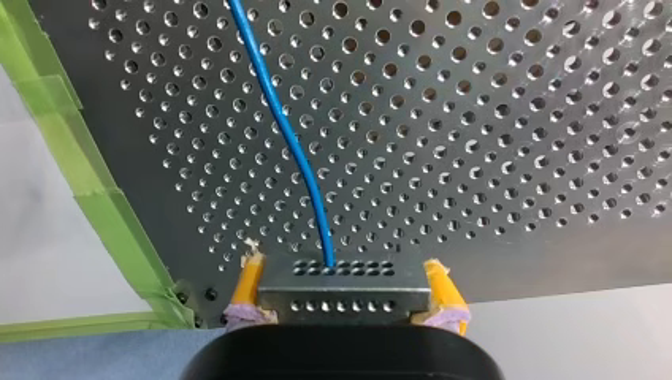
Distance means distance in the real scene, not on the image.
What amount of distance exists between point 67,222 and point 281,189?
0.617ft

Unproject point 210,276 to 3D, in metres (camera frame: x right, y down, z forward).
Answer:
(-0.108, 0.061, 0.402)

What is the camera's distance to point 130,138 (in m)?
0.337

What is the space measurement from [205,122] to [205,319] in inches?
7.66

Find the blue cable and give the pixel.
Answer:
(286,135)

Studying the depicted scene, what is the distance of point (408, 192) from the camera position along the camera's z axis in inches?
13.01

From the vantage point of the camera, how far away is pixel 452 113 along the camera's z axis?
0.295 m

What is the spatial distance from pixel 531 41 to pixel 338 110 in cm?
11.9

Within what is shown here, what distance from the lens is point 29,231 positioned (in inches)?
15.96

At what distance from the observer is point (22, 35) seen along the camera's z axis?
30.5cm

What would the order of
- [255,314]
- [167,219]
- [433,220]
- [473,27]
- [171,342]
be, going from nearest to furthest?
1. [255,314]
2. [473,27]
3. [433,220]
4. [167,219]
5. [171,342]

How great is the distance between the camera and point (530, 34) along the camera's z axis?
0.871 feet

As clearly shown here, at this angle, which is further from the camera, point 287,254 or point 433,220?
point 433,220

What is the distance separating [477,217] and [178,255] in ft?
0.786

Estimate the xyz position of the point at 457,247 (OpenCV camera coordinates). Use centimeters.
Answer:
(8.8, 3.3, 35.1)

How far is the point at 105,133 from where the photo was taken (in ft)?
1.109

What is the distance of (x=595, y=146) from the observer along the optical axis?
0.295 m

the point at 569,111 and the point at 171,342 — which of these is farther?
the point at 171,342
